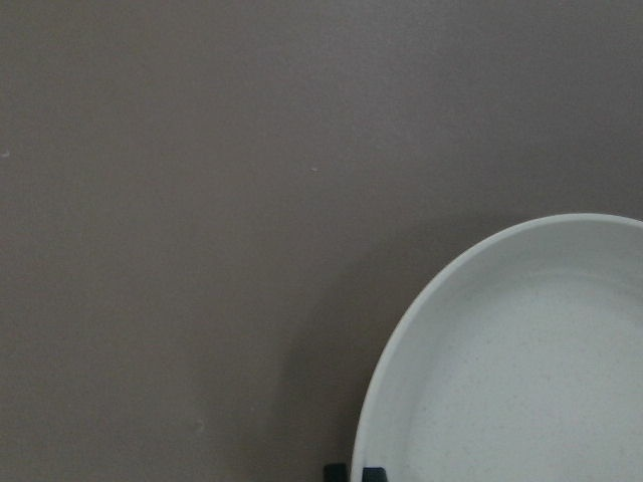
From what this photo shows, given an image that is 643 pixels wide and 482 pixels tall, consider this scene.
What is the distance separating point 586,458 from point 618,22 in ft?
0.715

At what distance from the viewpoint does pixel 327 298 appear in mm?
182

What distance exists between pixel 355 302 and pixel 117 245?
9.2 cm

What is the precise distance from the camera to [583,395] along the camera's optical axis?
0.609 ft

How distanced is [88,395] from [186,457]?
1.55 inches

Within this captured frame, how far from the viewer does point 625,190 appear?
22.1 centimetres

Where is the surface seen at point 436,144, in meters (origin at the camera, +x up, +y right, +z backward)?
(0.044, 0.051, -0.207)

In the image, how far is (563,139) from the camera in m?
0.220

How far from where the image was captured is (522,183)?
0.692ft

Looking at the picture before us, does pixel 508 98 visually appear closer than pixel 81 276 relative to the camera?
No

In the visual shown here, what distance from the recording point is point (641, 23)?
0.816ft

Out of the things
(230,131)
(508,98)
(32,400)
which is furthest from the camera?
(508,98)

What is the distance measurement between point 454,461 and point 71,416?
0.442 ft

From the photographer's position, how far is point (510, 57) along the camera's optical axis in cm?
22.5

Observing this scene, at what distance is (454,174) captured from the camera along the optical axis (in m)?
0.205

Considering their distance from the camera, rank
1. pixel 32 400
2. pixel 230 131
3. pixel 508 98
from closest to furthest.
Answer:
pixel 32 400
pixel 230 131
pixel 508 98

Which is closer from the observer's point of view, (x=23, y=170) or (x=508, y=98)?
(x=23, y=170)

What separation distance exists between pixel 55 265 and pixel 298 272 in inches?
3.44

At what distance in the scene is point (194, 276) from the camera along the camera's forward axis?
175 millimetres

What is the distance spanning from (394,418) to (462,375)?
0.032 metres

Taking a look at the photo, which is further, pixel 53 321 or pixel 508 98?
pixel 508 98

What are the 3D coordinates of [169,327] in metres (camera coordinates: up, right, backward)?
(-0.030, -0.055, -0.169)

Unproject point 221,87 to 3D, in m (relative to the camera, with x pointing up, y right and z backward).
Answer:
(0.065, -0.042, -0.194)
